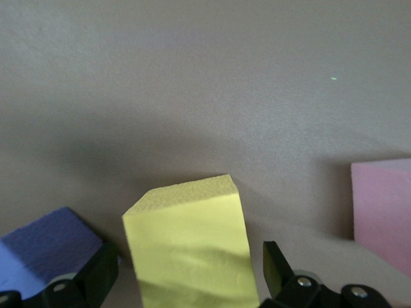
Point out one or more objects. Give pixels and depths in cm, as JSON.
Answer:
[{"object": "yellow block", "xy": [189, 249], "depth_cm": 11.4}]

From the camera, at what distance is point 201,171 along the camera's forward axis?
0.177 metres

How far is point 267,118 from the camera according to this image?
17.4 centimetres

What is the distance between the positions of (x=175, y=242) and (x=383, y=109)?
168mm

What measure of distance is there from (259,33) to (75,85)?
133mm

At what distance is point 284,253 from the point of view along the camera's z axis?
0.594 ft

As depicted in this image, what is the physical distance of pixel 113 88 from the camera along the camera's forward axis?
0.567ft

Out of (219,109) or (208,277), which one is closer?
(208,277)

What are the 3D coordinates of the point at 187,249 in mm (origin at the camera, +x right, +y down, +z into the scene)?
(-9, 43, 114)

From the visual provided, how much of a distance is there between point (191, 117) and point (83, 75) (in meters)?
0.081

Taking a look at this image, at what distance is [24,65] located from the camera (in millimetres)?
172

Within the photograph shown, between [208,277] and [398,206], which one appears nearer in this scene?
[208,277]

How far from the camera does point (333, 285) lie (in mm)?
183

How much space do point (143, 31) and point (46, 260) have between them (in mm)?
156

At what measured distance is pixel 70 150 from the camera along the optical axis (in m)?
0.176

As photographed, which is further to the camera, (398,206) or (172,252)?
(398,206)

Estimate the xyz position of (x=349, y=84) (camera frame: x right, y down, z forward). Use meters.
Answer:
(0.100, -0.049, 0.172)

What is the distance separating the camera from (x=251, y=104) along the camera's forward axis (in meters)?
0.173
